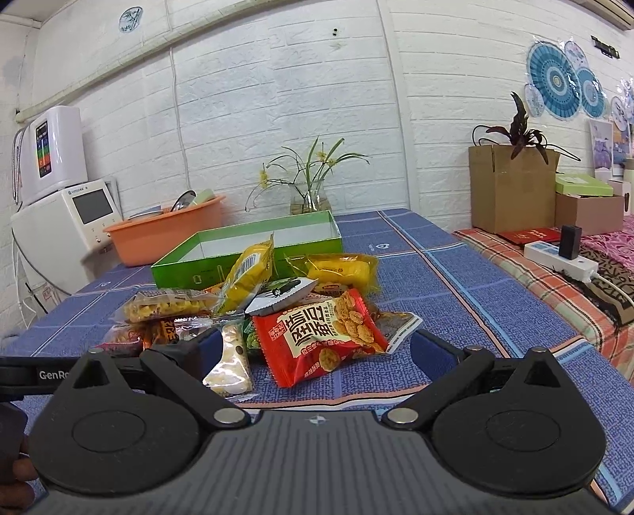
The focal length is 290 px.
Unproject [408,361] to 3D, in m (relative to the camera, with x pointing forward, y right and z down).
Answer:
(0.240, 0.078, 0.090)

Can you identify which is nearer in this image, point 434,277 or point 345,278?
point 345,278

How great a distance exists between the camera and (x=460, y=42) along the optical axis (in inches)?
26.73

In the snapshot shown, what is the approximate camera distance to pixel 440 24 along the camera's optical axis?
66.1 cm

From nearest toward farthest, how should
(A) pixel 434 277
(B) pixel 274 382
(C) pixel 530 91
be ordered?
(B) pixel 274 382 → (A) pixel 434 277 → (C) pixel 530 91

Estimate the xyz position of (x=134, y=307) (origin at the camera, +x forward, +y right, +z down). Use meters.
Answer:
(0.257, -0.189, 0.050)

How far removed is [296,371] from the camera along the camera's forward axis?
8.77 inches

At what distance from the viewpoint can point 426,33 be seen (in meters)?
0.68

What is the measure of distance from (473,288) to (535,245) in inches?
15.10

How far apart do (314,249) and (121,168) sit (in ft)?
2.82

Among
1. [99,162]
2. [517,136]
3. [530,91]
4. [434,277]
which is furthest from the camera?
[99,162]

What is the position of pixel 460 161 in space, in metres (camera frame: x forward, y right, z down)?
(0.813, 0.440, -0.301)

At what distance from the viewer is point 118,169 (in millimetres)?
822

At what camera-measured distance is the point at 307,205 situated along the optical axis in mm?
754

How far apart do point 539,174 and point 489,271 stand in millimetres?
557

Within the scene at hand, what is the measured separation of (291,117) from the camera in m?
0.79

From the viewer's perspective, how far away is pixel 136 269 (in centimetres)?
65.7

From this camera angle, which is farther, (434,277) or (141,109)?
(141,109)

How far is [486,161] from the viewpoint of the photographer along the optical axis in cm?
70.7

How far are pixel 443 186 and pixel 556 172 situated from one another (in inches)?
17.51

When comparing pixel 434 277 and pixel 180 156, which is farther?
pixel 180 156

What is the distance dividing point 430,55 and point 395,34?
0.407 feet

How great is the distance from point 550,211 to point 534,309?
668mm
